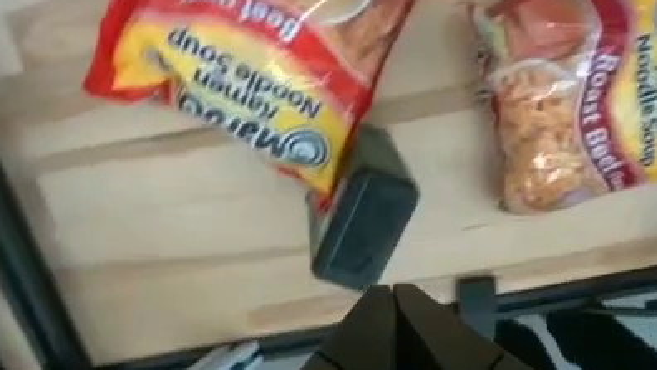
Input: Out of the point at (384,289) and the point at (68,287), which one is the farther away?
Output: The point at (68,287)
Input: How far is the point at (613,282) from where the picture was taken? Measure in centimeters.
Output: 34.8 cm
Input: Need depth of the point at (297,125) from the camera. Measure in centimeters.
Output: 24.0 cm
